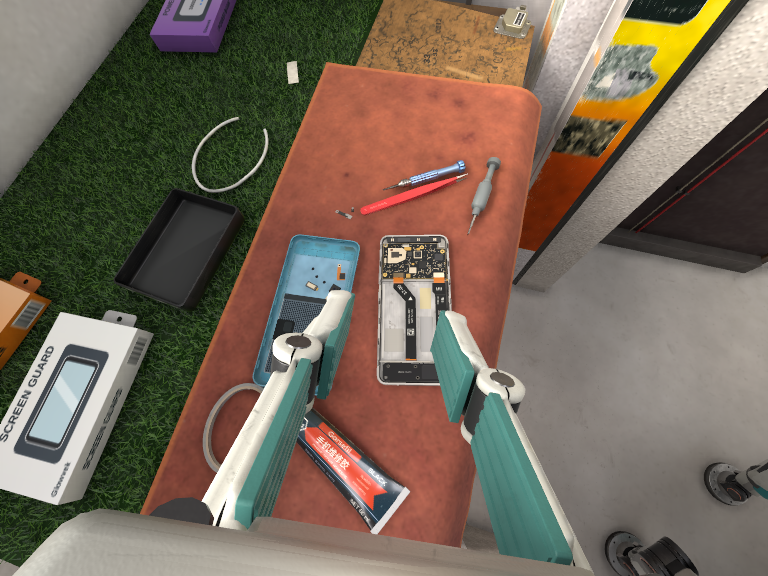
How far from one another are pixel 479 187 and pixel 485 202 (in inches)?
0.76

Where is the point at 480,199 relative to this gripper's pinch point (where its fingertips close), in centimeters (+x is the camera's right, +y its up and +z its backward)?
(9.7, 11.7, -20.3)

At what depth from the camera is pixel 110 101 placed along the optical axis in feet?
1.584

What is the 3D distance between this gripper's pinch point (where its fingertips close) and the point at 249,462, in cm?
10.1

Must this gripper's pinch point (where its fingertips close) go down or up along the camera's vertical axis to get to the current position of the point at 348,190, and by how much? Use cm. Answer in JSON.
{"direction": "up", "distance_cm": 13.5}

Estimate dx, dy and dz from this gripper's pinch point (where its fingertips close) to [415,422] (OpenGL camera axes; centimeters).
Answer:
(2.3, -9.5, -14.3)

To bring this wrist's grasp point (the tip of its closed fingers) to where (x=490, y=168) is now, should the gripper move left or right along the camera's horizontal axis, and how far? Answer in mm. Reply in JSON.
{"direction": "right", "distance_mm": 113}

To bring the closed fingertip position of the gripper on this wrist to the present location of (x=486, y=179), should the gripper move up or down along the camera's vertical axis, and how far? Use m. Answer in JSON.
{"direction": "up", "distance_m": 0.142}

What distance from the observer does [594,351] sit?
1057mm

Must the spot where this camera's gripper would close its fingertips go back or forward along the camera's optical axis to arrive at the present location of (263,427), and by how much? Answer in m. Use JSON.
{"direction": "back", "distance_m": 0.085}

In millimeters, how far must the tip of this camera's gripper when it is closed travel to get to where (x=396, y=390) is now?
170

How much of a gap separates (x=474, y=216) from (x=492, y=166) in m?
0.066

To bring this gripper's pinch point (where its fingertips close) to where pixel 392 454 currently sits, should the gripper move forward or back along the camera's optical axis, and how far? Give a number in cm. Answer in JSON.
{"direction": "forward", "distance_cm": 13.6}

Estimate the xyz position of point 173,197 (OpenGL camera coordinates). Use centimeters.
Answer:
(-23.6, 10.1, -39.8)

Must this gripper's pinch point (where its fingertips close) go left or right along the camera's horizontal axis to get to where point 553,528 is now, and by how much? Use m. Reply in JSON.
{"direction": "right", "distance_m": 0.031}

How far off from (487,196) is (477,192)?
11 millimetres

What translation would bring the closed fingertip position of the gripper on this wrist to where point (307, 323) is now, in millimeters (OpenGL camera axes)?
(-80, -11, -180)

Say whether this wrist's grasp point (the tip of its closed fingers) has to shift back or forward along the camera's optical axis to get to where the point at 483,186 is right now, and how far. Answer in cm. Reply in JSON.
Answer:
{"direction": "forward", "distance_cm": 20.9}

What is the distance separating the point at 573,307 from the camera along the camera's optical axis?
1.106 m

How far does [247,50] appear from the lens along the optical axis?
503mm
